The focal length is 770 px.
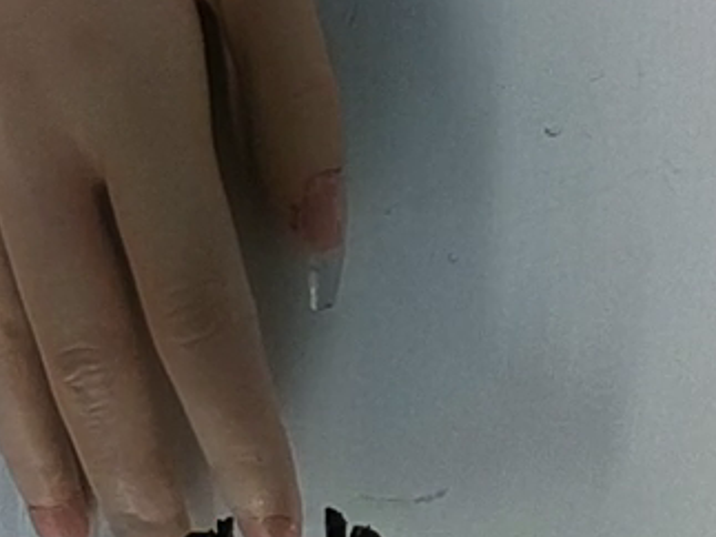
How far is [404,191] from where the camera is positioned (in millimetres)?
142

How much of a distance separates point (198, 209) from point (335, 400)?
47 mm

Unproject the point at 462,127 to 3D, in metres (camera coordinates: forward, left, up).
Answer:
(0.142, -0.020, 0.026)

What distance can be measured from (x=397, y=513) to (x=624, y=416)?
4.8 centimetres

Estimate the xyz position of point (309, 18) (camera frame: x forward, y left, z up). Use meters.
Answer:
(0.127, 0.008, 0.043)

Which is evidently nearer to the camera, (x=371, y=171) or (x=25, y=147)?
(x=25, y=147)

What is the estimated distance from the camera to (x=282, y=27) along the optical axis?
0.123m

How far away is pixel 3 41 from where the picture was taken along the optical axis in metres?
0.106

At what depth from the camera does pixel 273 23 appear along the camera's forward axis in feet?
0.402

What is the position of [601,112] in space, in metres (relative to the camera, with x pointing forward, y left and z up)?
(0.142, -0.048, 0.029)

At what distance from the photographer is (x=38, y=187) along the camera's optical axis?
11.3 cm

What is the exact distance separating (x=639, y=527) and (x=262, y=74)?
115mm

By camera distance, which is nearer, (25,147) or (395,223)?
(25,147)

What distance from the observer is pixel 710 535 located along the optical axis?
145mm

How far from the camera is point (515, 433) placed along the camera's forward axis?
0.470 feet

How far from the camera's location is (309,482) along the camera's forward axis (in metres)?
0.143

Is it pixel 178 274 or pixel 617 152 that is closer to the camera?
pixel 178 274

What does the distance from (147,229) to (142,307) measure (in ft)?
0.042

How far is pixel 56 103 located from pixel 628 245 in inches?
4.20

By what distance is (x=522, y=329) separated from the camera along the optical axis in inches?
5.62
